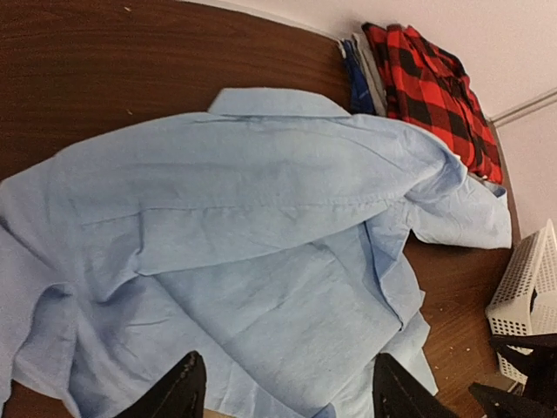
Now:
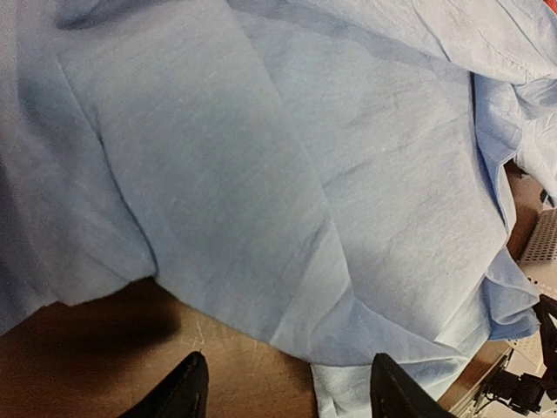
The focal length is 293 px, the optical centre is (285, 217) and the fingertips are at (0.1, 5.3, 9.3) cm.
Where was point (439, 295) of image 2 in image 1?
[324, 385]
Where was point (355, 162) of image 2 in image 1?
[248, 323]
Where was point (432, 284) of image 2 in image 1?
[317, 379]
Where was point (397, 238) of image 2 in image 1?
[287, 356]
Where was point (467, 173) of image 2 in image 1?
[344, 299]
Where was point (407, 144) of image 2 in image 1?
[286, 299]
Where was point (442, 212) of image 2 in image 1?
[321, 332]
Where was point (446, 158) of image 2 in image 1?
[322, 296]
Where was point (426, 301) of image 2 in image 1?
[313, 390]
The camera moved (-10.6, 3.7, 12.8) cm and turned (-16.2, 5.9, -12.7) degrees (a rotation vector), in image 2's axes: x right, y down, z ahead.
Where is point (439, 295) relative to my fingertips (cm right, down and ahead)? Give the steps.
Same point in image 1: (324, 385)
Lens distortion: too large to triangulate
Estimated depth: about 15.8 cm
Right of the camera: about 9.4 cm
Down from the camera: about 4.7 cm
Offset = (right, down, depth) - fingertips = (9.4, 4.7, 15.8) - (0.1, 5.3, 9.3) = (9.3, -0.6, 6.5) cm
Is that point where the fingertips would close? no
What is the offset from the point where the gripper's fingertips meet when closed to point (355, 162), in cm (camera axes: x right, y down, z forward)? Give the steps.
Same point in image 1: (248, 323)
Lens distortion: small
With the camera's turn undone = (248, 323) rotated by (16.2, -5.9, 12.7) degrees = (207, 224)
Disparity in x = 207 - 355 = -148 px
Pixels from centre = 207 - 285 = -78 px
Depth = (focal length * move right - pixels from centre * move ahead) / disparity = (293 * (-10.6) - (-78) * 12.8) / (-148) = (-3105.8 - (-998.4)) / (-148) = -2107.4 / (-148) = 14.2 cm
Right of the camera = (x - centre x) * depth / focal length = (355 - 285) * 14.2 / 293 = 3.4 cm
Down from the camera = (y - centre y) * depth / focal length = (162 - 217) * 14.2 / 293 = -2.7 cm
Offset = (right, down, depth) - fingertips = (3.4, -2.7, 14.2) - (0.1, 5.3, 9.3) = (3.3, -8.0, 4.9) cm
Is that point where the fingertips would close? no
